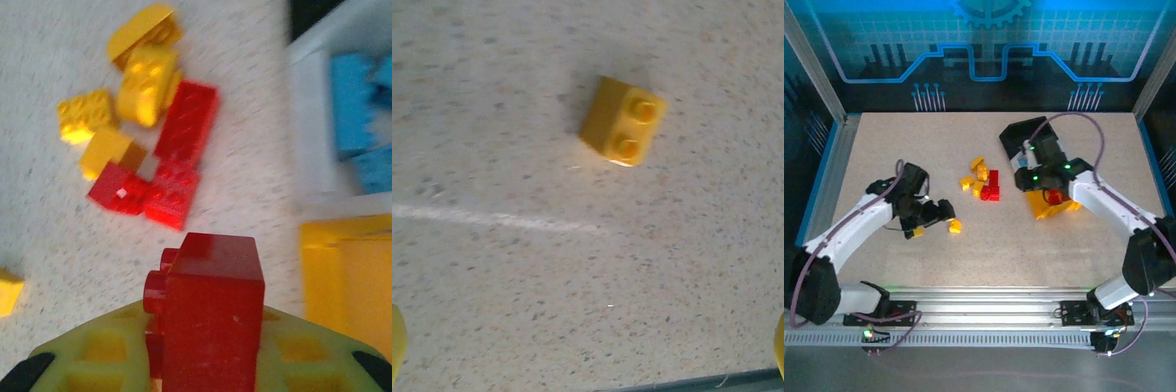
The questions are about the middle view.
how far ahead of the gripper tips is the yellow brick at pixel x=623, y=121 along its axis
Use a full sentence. The approach depth from the fingertips to the yellow brick at pixel x=623, y=121 is about 8.1 centimeters.
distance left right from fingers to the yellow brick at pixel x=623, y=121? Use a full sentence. The left/right gap between the gripper fingers and the yellow brick at pixel x=623, y=121 measures 1.3 centimeters to the right.
